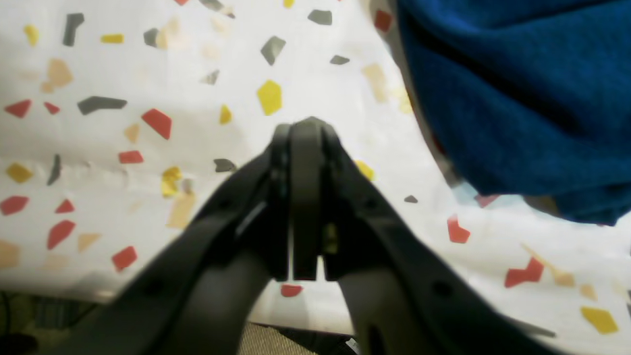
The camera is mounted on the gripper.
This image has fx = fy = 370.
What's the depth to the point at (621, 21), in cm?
13.3 centimeters
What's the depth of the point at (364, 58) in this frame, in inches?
6.2 inches
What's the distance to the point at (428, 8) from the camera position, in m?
0.142 meters
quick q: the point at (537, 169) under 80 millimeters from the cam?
No
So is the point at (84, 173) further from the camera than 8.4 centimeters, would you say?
Yes
